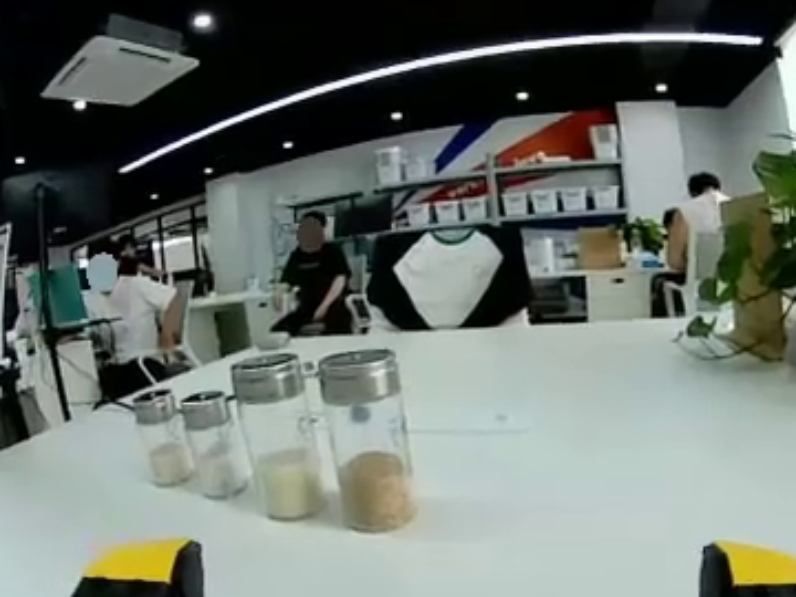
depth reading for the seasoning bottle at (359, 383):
28.7 cm
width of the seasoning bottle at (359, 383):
5.1 cm
